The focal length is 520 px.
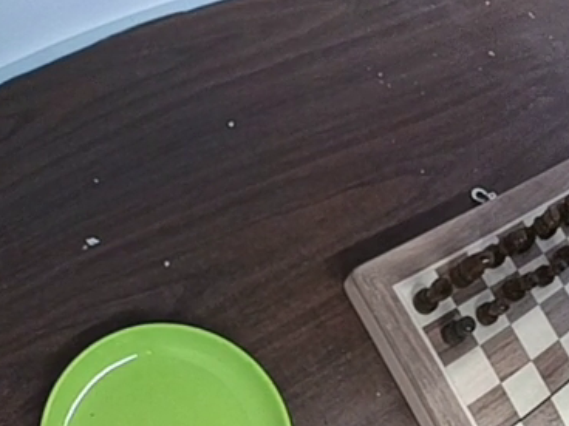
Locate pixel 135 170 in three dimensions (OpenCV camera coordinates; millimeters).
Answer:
(-109, -32, 370)

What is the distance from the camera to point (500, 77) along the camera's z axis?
47.0 centimetres

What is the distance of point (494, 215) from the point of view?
14.47 inches

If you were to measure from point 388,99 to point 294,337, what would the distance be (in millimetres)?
221

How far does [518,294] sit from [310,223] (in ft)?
0.51

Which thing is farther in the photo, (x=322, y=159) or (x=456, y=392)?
(x=322, y=159)

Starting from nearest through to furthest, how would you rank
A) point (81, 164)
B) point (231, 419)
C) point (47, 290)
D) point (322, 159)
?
1. point (231, 419)
2. point (47, 290)
3. point (81, 164)
4. point (322, 159)

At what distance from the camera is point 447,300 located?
33.2cm

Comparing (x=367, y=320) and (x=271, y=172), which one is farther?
(x=271, y=172)

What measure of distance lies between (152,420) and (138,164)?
183 mm

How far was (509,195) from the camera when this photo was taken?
0.38m

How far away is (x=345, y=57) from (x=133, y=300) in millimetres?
275

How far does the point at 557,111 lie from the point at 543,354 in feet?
0.86

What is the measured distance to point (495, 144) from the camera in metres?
0.43

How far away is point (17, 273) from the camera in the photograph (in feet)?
1.06

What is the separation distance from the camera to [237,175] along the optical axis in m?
0.38

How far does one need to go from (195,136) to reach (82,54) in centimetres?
13.5

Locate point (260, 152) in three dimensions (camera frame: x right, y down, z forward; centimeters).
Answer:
(-1.8, -4.6, 39.1)

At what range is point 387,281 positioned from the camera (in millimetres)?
331

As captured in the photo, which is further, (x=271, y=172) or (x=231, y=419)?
(x=271, y=172)

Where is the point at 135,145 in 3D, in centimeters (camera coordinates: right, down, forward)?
(-11.2, -5.1, 37.9)

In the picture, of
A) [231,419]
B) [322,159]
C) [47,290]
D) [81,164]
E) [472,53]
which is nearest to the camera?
[231,419]

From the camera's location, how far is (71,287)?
12.79 inches
